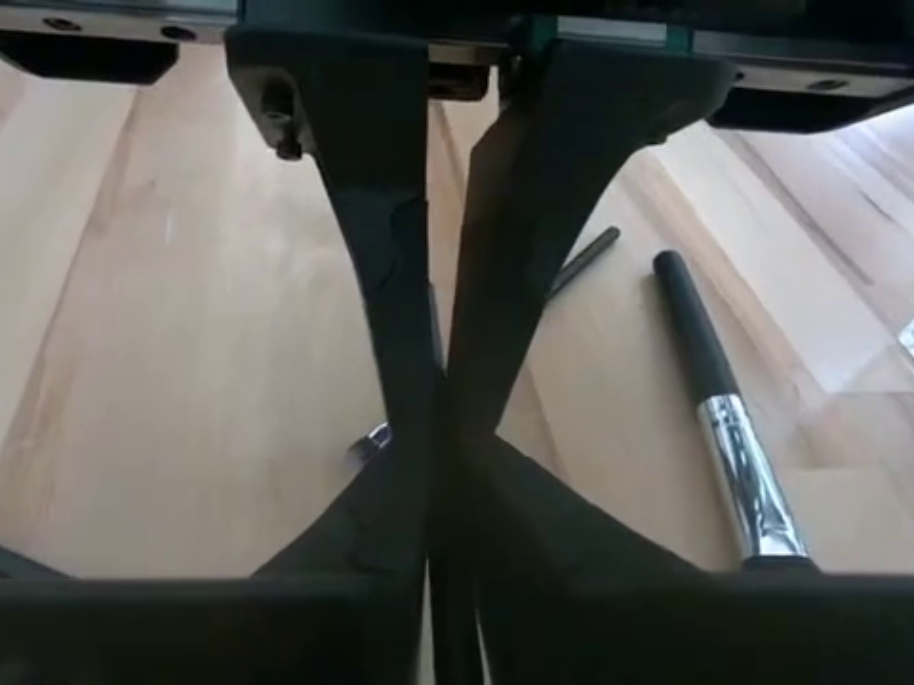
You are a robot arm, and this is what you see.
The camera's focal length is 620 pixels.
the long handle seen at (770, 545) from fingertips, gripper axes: 7 cm to the right, 3 cm down, 2 cm forward
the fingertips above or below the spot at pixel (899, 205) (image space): below
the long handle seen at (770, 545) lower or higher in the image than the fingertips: lower
